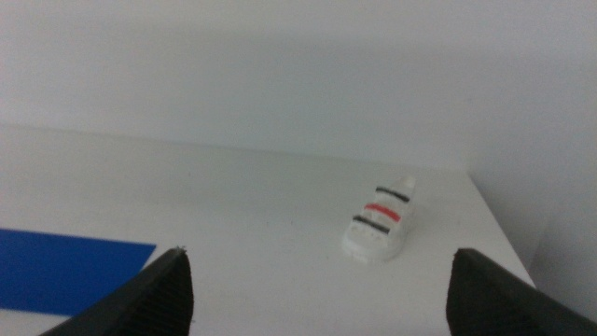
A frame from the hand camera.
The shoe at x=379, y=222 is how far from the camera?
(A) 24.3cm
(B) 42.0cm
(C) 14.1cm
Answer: B
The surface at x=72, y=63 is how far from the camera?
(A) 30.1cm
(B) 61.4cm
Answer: B
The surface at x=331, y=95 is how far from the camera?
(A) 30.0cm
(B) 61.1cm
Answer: B
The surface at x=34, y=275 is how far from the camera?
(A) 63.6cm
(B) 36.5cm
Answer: B
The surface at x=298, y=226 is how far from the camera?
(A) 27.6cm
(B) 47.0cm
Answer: B
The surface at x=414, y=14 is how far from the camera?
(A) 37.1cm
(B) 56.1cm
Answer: B
